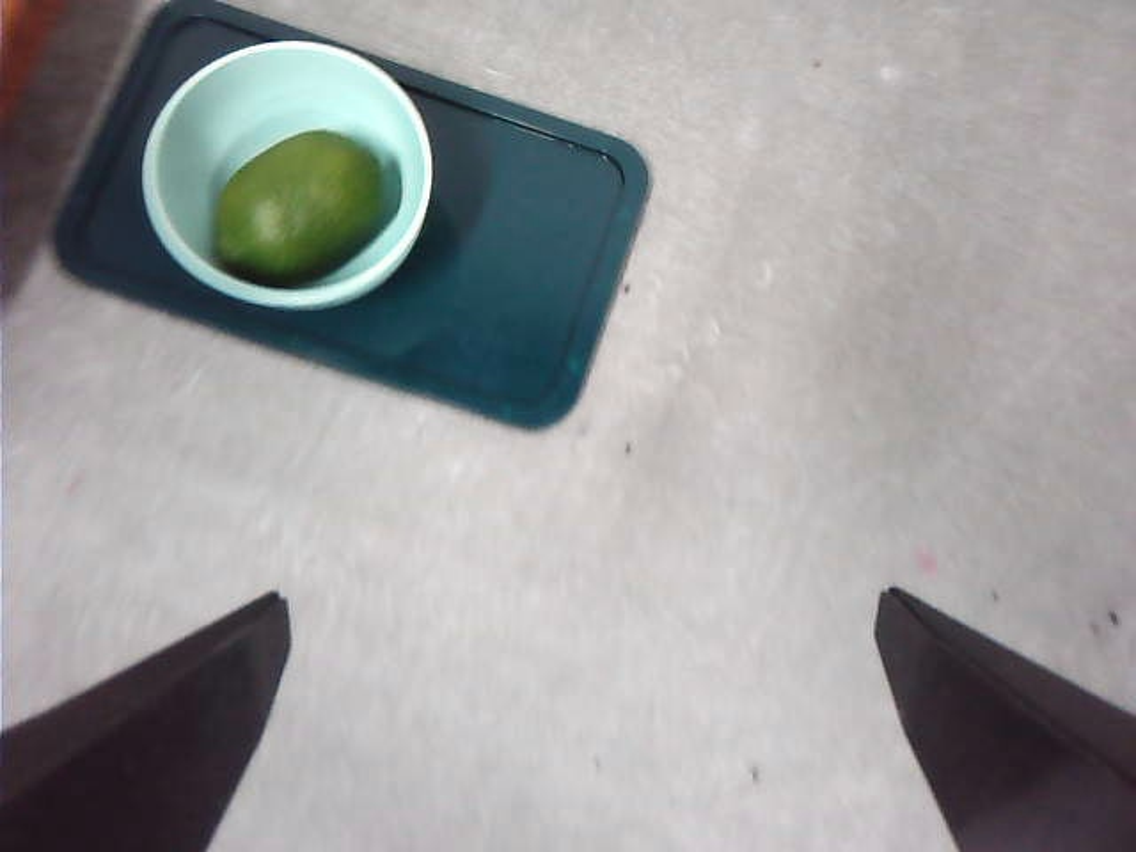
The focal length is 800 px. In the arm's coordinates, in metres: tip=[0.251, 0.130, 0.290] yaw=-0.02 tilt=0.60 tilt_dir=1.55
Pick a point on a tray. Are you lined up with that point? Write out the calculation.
Tray: pixel (515, 268)
Going straight down, the gripper lands at: (576, 609)
Gap right in the picture ≈ -0.034 m
Gap up in the picture ≈ 0.169 m
Picture right, in the arm's axes = (cos(yaw), sin(yaw)) = (cos(-0.02), sin(-0.02)) = (1.000, -0.020)
Picture up, in the arm's axes = (-sin(yaw), cos(yaw)) = (0.020, 1.000)
Move = gap right × picture right + gap up × picture up = -0.034 × (1.000, -0.020) + 0.169 × (0.020, 1.000) = (-0.031, 0.170) m
New position = tip + move = (0.251, 0.130) + (-0.031, 0.170) = (0.220, 0.300) m
Length of the move = √((-0.031)² + 0.170²) = 0.173 m
Lined up (within 0.02 m)? 0.173 ≥ 0.02, so no
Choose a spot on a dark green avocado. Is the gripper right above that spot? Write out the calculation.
Dark green avocado: pixel (299, 203)
Going straight down, the gripper lands at: (576, 609)
Gap right in the picture ≈ -0.124 m
Gap up in the picture ≈ 0.171 m
Picture right, in the arm's axes = (cos(yaw), sin(yaw)) = (cos(-0.02), sin(-0.02)) = (1.000, -0.020)
Picture up, in the arm's axes = (-sin(yaw), cos(yaw)) = (0.020, 1.000)
Move = gap right × picture right + gap up × picture up = -0.124 × (1.000, -0.020) + 0.171 × (0.020, 1.000) = (-0.121, 0.173) m
New position = tip + move = (0.251, 0.130) + (-0.121, 0.173) = (0.130, 0.303) m
Length of the move = √((-0.121)² + 0.173²) = 0.211 m
Lined up (within 0.02 m)? 0.211 ≥ 0.02, so no
